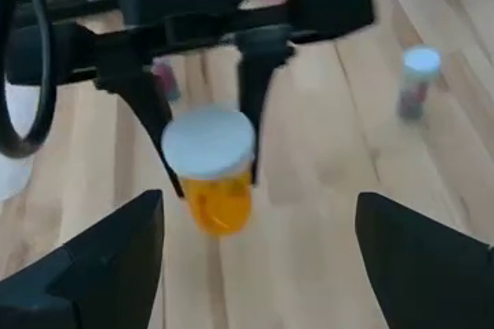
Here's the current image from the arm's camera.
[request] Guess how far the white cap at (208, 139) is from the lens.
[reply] 21 centimeters
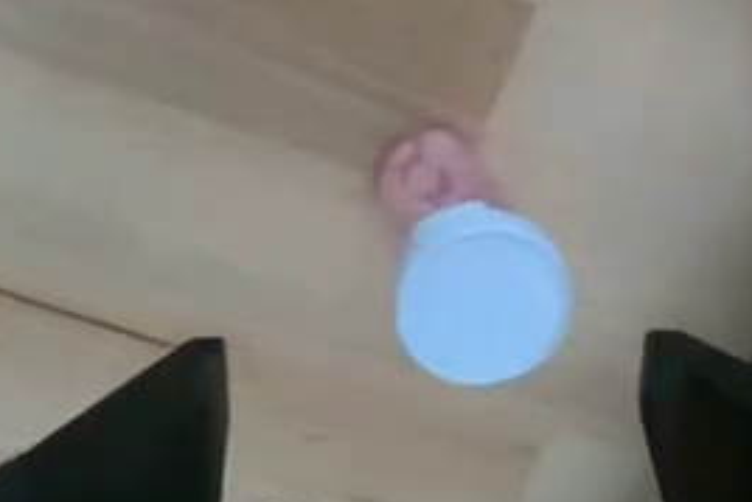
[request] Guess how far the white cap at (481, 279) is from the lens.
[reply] 14 centimeters
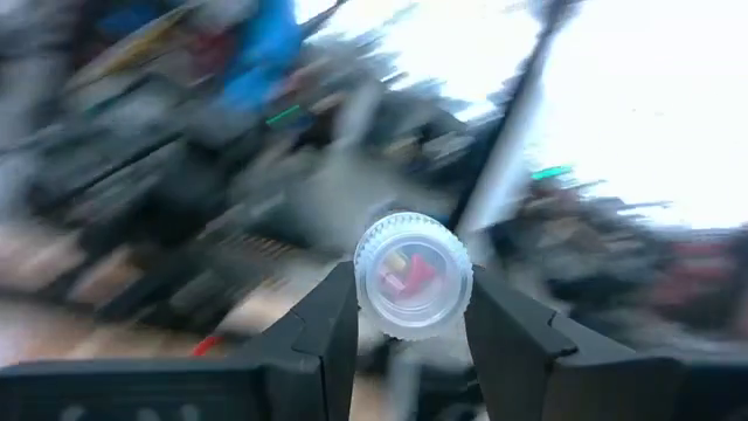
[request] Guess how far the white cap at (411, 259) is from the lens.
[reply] 10 centimeters
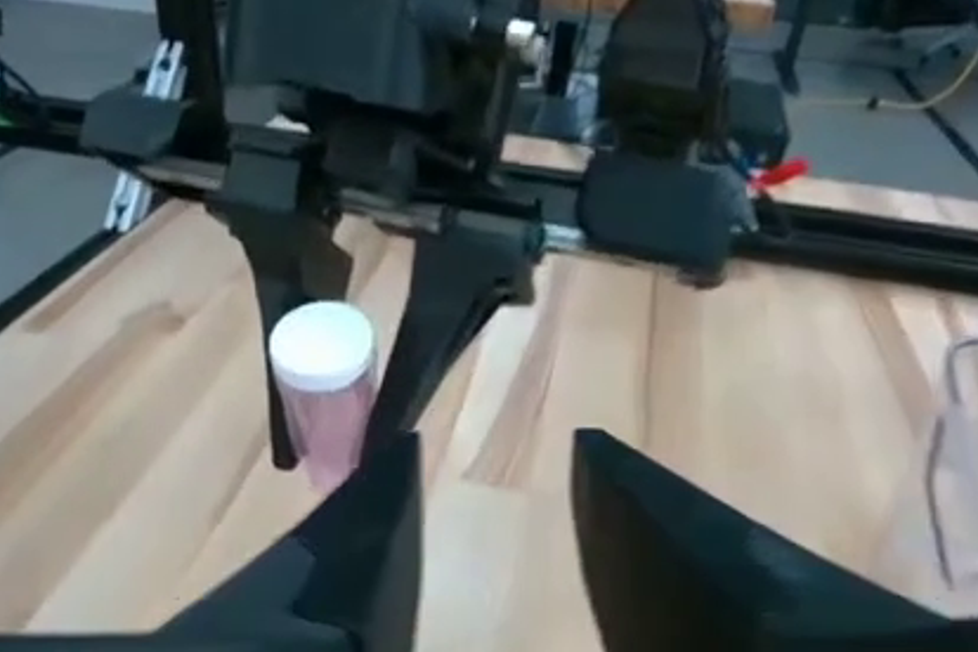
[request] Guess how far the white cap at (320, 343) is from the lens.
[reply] 20 centimeters
